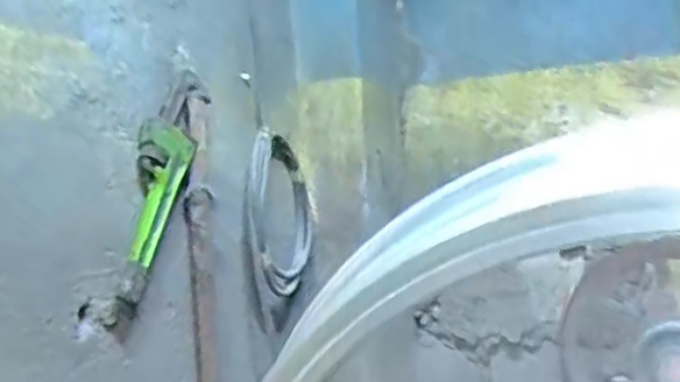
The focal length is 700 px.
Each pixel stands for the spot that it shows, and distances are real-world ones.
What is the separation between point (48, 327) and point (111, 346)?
0.266 feet

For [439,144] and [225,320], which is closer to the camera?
[225,320]

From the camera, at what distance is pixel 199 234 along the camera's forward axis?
807mm

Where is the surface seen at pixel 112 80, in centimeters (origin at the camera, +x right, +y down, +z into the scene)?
(-23.1, -11.2, 71.2)

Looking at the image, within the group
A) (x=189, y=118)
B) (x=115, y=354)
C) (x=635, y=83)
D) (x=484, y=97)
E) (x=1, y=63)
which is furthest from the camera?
(x=484, y=97)

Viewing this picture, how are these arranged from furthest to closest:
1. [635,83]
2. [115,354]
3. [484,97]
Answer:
[484,97]
[635,83]
[115,354]

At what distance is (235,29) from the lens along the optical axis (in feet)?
3.010

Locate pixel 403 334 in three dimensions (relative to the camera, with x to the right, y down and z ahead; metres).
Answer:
(0.103, 0.233, 1.136)

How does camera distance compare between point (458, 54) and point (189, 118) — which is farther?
point (458, 54)

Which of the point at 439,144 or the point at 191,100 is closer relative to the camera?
the point at 191,100

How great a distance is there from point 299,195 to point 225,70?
0.764ft

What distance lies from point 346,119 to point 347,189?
0.109 metres

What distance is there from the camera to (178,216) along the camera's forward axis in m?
0.777

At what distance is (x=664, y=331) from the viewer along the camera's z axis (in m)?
0.768

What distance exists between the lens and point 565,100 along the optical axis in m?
1.082

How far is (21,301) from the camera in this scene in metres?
0.612

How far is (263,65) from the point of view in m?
0.984

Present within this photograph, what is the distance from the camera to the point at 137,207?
74.2 centimetres

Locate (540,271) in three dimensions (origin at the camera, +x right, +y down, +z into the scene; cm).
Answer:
(31.8, 12.8, 110.8)

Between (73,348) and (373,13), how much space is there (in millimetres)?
662

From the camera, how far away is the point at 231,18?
904mm

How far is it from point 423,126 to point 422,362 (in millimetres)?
392

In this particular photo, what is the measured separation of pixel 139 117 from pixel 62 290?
0.200m
